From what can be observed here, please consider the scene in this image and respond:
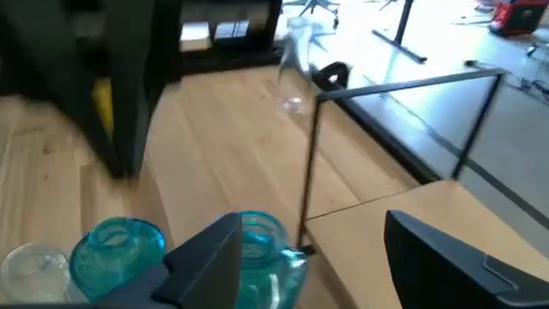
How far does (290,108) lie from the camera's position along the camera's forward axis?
61.8 cm

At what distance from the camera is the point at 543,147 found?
2138 millimetres

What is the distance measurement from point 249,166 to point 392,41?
3.29m

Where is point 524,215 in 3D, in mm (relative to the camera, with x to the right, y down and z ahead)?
(1166, 285, 1656)

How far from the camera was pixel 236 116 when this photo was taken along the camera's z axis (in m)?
0.58

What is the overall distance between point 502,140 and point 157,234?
2.39m

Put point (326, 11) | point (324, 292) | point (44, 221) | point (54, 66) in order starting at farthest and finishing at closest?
point (326, 11), point (44, 221), point (324, 292), point (54, 66)

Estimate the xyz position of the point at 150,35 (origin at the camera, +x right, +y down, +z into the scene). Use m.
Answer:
(-0.054, -0.052, 0.160)

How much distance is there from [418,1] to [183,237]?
414.8cm

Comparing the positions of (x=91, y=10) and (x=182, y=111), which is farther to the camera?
(x=182, y=111)

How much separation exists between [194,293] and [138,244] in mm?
231

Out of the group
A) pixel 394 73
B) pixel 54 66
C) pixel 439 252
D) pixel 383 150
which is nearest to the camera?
pixel 439 252

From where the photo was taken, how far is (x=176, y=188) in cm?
44.3

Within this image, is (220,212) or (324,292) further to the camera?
(220,212)

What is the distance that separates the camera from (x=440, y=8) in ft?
12.88

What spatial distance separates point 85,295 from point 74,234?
14.2cm

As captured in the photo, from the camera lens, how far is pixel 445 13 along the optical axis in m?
3.88

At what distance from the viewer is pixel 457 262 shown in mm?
70

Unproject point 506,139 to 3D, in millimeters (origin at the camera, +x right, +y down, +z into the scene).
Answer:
(1413, -91, 2180)

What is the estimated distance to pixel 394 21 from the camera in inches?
146.24

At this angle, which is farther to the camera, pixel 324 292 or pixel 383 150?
pixel 383 150

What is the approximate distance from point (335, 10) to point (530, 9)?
1884 millimetres

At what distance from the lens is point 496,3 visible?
12.030 ft
